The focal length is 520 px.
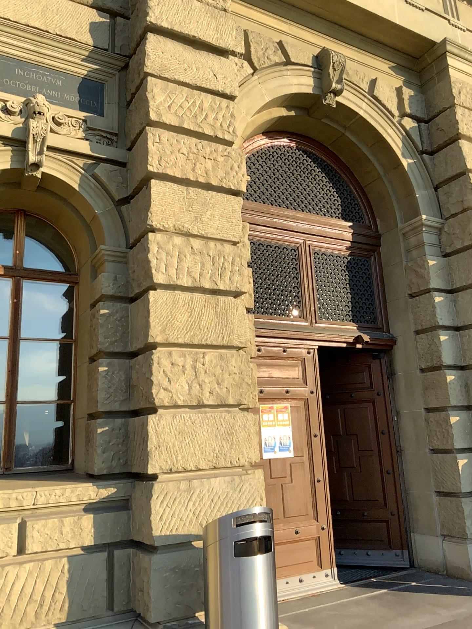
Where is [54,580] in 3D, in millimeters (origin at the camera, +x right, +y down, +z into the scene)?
(-1361, 2049, 3939)

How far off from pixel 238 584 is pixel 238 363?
5.75 ft

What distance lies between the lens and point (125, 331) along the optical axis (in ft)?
15.2

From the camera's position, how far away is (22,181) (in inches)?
185

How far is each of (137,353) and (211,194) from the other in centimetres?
162

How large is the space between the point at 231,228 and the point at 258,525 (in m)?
2.60

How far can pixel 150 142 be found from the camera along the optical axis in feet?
15.5

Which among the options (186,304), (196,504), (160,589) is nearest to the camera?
(160,589)

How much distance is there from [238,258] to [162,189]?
921mm

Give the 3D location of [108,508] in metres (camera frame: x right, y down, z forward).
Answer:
(-1.01, 1.59, 4.15)

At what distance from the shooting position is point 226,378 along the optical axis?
4.48 metres

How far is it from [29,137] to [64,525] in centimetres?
332

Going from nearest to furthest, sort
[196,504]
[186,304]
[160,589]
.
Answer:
[160,589] < [196,504] < [186,304]

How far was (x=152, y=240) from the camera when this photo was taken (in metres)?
4.50

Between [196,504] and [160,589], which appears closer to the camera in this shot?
[160,589]

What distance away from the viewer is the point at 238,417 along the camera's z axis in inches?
175

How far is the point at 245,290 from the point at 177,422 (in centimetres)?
136

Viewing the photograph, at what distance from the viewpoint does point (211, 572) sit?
3768mm

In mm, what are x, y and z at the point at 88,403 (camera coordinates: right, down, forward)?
(-1261, 820, 4504)

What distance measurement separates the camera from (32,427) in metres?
4.98

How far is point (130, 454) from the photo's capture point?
14.6 feet
